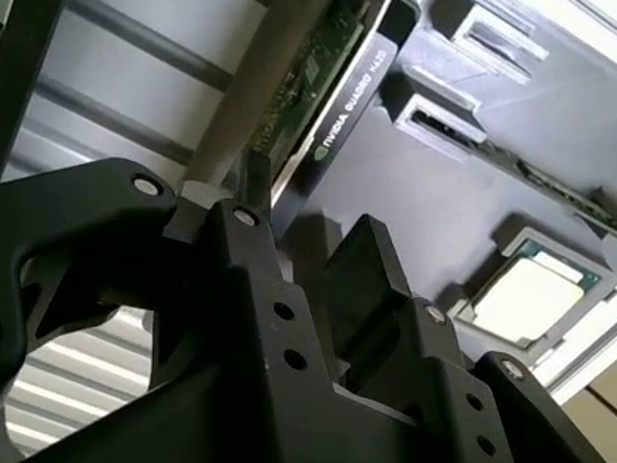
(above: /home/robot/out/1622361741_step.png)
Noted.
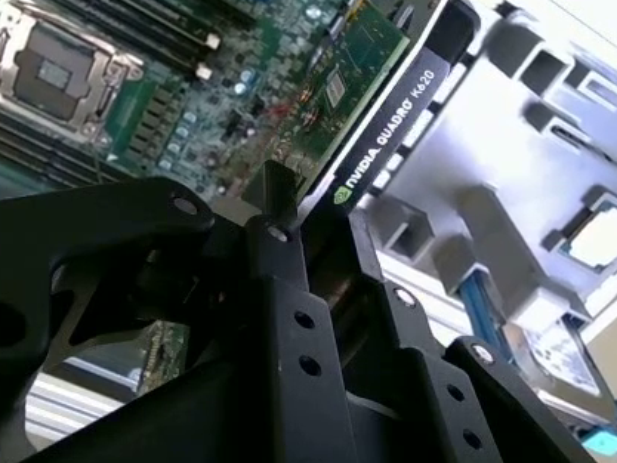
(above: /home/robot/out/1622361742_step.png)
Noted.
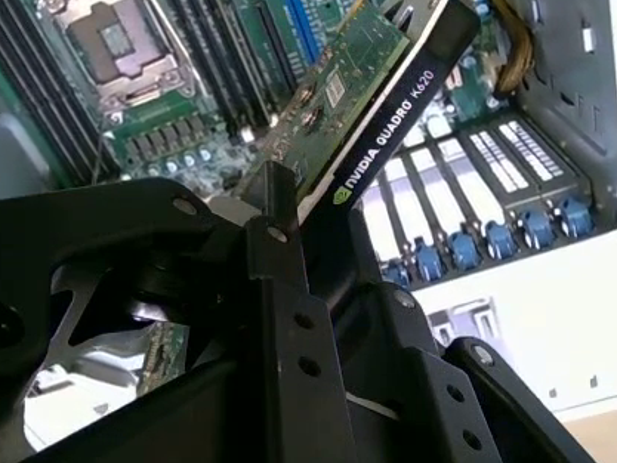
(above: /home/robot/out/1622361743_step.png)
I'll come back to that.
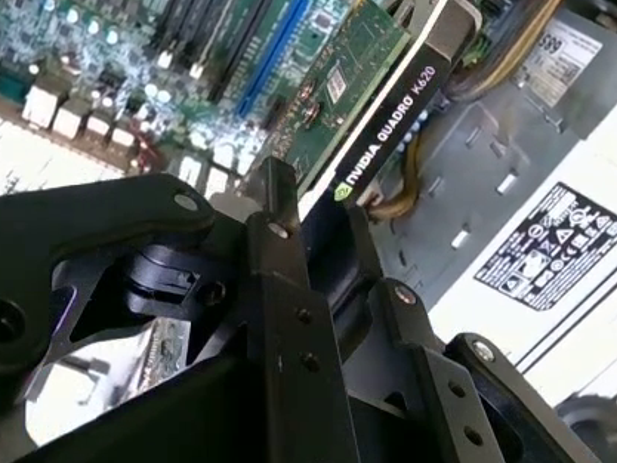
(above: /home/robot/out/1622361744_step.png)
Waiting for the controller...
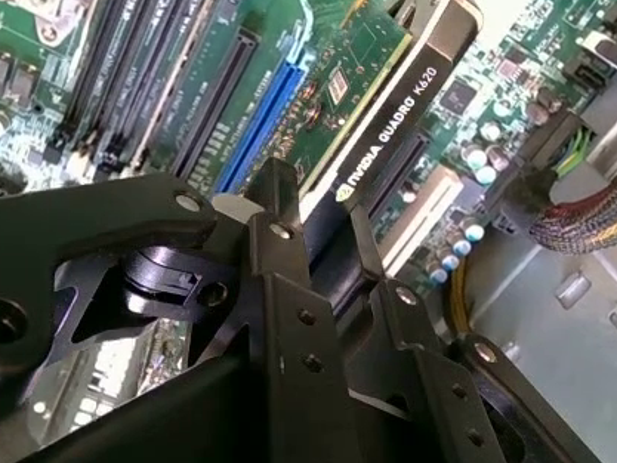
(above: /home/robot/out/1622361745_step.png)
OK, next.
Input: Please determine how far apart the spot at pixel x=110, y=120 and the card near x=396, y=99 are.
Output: Around 137 mm.
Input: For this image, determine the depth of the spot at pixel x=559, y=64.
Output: Around 237 mm.
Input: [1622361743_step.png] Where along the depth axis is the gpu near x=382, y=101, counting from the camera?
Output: Around 138 mm.
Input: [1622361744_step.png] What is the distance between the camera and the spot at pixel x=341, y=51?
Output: Around 168 mm.
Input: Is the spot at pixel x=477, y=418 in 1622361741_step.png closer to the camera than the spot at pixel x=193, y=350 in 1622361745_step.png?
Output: Yes.
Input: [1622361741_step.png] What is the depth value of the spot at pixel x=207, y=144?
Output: Around 253 mm.
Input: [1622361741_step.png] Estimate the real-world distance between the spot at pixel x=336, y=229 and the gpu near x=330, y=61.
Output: Around 108 mm.
